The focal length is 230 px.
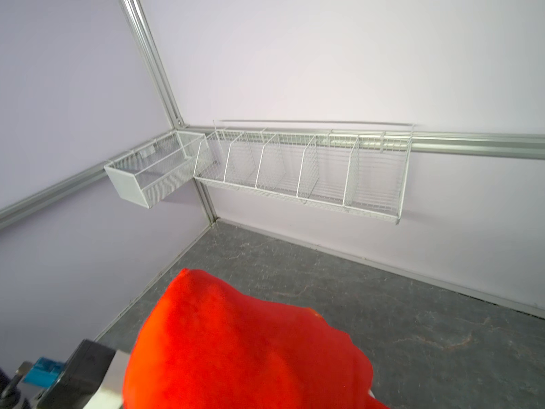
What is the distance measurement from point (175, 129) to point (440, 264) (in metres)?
0.926

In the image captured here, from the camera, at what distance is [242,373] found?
7.0cm

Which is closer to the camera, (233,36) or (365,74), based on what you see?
(365,74)

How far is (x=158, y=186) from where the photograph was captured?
2.156 feet

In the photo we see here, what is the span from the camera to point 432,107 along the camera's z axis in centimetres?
43.9

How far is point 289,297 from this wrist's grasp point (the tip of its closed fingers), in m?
0.619

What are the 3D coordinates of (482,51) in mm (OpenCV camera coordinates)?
(352, -241, 364)

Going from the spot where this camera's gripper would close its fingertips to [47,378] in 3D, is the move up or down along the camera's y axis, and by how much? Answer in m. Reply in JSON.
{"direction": "down", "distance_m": 0.061}

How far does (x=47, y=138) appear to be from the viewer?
56.4 centimetres

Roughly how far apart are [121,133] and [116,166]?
9.7 centimetres

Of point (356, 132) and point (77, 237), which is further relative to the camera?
point (77, 237)

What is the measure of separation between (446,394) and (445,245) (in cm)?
30.4

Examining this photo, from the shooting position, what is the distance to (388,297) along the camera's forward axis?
62.2cm

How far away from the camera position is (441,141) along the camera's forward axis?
44.2cm

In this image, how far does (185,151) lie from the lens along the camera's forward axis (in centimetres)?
81.9

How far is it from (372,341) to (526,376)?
0.937ft

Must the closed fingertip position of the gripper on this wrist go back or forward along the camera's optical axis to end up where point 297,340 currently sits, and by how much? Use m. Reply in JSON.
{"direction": "back", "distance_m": 0.017}

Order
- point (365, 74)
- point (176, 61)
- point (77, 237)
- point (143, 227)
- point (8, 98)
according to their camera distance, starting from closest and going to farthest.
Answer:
point (365, 74)
point (8, 98)
point (77, 237)
point (176, 61)
point (143, 227)

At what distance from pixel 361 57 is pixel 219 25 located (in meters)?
0.368

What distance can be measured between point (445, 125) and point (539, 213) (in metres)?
0.257

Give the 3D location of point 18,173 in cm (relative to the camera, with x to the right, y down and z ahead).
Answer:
(-57.1, -6.6, 53.5)

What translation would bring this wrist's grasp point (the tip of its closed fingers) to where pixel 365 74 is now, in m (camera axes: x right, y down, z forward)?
(0.194, -0.304, 0.371)

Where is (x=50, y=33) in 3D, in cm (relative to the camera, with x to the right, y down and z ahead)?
(-51.3, -36.9, 53.6)

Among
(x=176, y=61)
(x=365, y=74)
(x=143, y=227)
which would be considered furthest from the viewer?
(x=143, y=227)

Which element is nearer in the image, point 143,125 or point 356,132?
point 356,132

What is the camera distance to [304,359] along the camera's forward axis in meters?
0.072

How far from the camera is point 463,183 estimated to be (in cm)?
49.0
